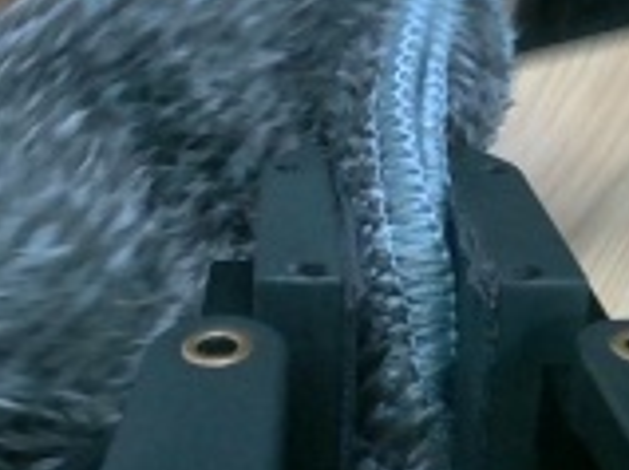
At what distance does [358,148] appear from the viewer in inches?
4.08

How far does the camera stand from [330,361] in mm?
87

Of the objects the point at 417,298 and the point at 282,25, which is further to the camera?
the point at 282,25

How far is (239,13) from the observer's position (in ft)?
0.399

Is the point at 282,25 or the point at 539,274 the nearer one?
the point at 539,274

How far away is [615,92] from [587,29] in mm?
86

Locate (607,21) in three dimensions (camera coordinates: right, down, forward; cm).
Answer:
(5.8, -4.2, 16.8)

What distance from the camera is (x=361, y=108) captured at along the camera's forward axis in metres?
0.106

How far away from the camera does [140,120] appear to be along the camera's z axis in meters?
0.128

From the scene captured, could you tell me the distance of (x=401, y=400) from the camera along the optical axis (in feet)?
0.302

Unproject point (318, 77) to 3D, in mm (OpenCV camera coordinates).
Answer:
(1, -21, 115)

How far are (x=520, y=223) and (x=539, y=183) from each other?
0.460 feet

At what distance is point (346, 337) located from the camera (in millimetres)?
88

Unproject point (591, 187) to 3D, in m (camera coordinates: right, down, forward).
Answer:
(0.074, -0.013, 0.229)

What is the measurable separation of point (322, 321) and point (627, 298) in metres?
0.148

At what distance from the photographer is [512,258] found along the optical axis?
86mm

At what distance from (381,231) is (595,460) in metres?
0.035

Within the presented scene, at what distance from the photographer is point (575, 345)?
0.076 m
